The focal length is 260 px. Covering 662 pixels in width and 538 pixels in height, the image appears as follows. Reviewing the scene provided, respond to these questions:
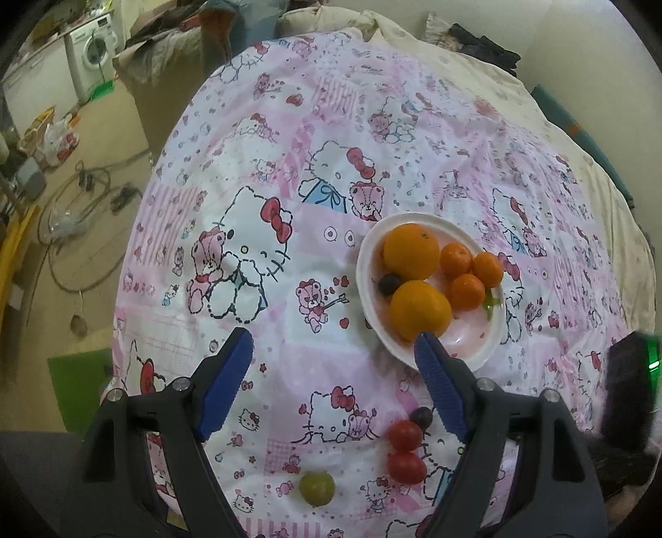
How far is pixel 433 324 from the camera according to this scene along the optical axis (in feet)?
0.694

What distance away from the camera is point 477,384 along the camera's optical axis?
70mm

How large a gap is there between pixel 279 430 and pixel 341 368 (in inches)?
2.98

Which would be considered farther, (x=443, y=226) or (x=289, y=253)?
(x=443, y=226)

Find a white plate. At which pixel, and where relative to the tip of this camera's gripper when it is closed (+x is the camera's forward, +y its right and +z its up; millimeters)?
[488,352], offset (101, 172, -61)

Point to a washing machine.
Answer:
[93,54]

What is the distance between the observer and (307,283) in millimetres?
243

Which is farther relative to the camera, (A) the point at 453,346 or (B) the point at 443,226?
(B) the point at 443,226

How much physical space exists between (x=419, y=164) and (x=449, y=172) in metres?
0.058

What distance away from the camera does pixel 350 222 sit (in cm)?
28.3

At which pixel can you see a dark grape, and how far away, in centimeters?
[389, 284], 25.0 centimeters

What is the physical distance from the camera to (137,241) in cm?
23.3

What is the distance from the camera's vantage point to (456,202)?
1.140 ft

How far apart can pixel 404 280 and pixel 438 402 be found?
18.2cm

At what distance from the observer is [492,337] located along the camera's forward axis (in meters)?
0.244

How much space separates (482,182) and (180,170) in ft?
1.599

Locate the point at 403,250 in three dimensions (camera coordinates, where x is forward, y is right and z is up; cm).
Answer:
(24.6, 7.0, 1.5)

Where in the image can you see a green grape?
(317, 488)

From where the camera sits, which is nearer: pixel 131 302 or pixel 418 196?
pixel 131 302

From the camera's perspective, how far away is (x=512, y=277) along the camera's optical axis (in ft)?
0.991

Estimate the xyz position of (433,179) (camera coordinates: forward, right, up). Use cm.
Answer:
(35.0, 15.3, 13.0)
